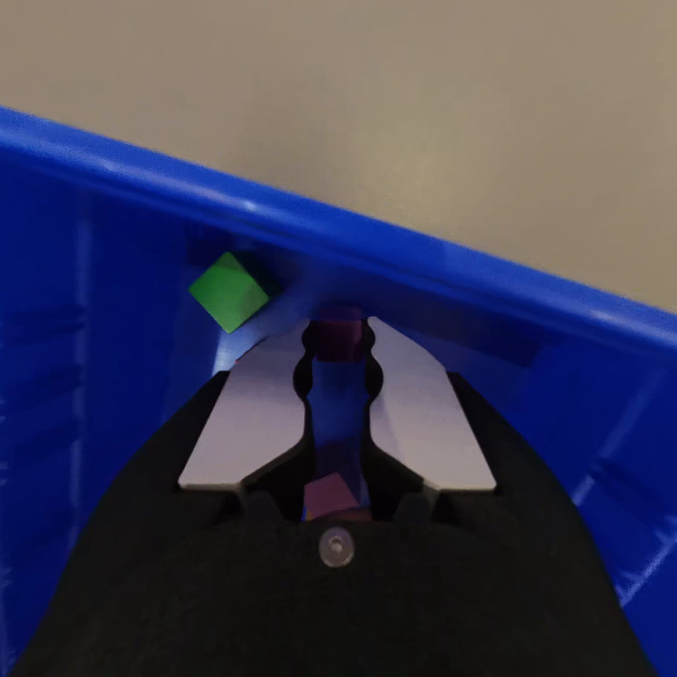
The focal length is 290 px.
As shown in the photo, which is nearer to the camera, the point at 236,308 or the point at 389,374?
the point at 389,374

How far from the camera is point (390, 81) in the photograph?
12.4cm

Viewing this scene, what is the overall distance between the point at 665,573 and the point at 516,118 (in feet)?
0.550

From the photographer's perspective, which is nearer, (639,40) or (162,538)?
(162,538)

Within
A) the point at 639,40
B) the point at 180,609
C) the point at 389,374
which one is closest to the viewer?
the point at 180,609

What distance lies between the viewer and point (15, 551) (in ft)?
0.348

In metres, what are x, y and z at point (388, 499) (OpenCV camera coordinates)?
(0.013, 0.041, 0.073)

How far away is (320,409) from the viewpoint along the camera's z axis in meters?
0.164

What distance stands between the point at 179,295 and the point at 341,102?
4.55 inches

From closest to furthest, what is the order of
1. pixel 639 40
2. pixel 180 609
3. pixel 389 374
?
pixel 180 609 → pixel 389 374 → pixel 639 40

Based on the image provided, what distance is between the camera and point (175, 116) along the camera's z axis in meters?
0.131

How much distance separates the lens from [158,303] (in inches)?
5.43

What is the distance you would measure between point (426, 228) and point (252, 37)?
10.6cm

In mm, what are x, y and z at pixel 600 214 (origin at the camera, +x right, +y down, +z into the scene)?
(119, -56, 133)

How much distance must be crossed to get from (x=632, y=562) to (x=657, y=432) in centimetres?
4.2

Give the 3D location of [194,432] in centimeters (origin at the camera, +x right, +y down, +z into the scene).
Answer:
(-3.6, 2.4, 7.3)

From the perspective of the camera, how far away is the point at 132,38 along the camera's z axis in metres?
0.124

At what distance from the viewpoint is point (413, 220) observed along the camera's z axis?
13.8 centimetres

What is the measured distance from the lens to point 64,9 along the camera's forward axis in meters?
0.123

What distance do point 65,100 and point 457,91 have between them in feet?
0.557

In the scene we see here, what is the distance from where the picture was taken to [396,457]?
6.7 cm

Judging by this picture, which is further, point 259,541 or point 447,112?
point 447,112

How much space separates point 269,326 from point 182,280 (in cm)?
4.8
